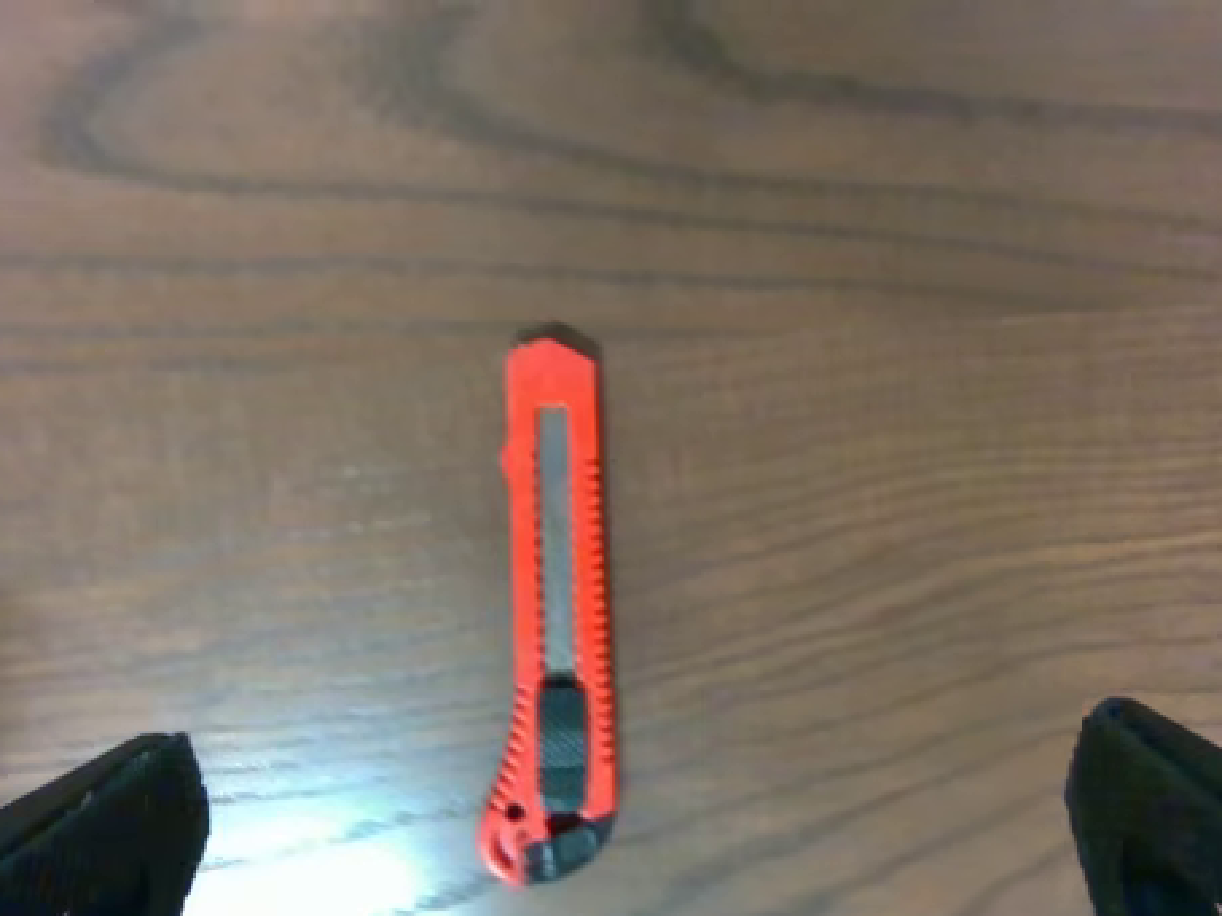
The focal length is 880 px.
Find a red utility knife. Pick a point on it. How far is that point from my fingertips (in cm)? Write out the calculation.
Where the fingertips would meet: at (600, 800), depth ≈ 9.5 cm
Red utility knife: at (546, 823), depth ≈ 24.0 cm
Forward = object depth − fingertip depth = 24.0 − 9.5 = 14.5 cm
Right of the fingertips ≈ -1.5 cm
Down from the fingertips ≈ 6.0 cm
Total distance = √(forward² + right² + down²) = √(14.5² + (-1.5)² + 6.0²) = 15.8 cm
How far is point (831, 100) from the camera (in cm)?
24.9
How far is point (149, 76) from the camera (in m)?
0.241
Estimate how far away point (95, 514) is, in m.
0.242
